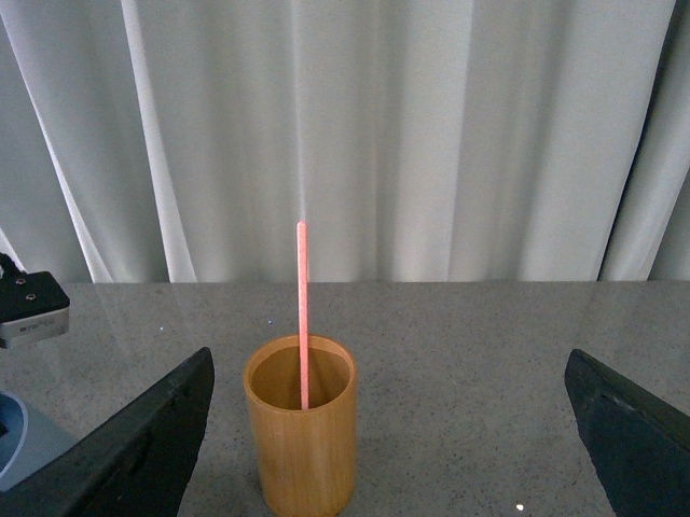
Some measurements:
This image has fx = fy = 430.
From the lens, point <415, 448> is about 40 cm away.
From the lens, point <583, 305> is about 60 cm away.
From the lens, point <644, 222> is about 60 cm away.
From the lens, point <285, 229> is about 65 cm away.
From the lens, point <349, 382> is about 30 cm away.
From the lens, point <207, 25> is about 49 cm away.
